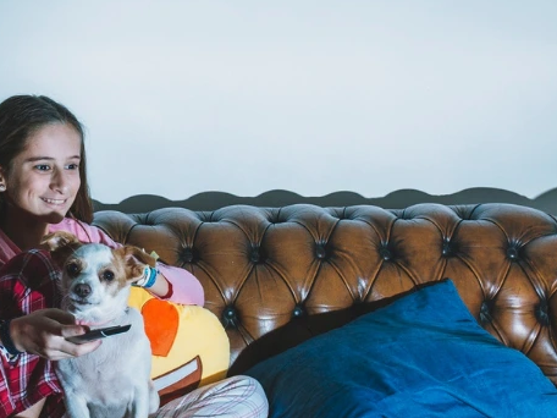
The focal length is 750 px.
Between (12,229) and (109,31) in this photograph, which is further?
(109,31)

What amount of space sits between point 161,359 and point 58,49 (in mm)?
933

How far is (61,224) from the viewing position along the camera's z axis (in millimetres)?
1641

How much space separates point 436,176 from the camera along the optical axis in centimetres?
245

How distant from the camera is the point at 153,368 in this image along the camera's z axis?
5.54ft

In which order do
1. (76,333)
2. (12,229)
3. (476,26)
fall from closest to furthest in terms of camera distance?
(76,333), (12,229), (476,26)

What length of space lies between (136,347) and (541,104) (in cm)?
163

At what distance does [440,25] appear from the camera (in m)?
2.37

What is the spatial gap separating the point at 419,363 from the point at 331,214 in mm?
515

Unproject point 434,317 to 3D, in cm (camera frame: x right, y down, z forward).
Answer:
(38, 27, 196)

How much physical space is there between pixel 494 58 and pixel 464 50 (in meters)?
0.10

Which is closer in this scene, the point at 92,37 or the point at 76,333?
the point at 76,333

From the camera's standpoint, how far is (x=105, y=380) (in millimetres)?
1393

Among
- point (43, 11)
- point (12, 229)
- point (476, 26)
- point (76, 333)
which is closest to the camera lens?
point (76, 333)

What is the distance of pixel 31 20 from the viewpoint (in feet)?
6.62

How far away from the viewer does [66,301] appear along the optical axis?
1.33m

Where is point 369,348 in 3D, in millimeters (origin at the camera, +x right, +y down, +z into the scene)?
(204, 323, 1816)

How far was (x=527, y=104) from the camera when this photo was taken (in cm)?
247

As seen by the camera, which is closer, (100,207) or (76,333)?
(76,333)

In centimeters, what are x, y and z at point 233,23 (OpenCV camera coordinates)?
(-13, -55, 219)

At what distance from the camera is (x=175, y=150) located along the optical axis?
86.7 inches

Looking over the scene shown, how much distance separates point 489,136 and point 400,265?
0.64 meters

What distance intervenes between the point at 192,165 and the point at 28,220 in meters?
0.72
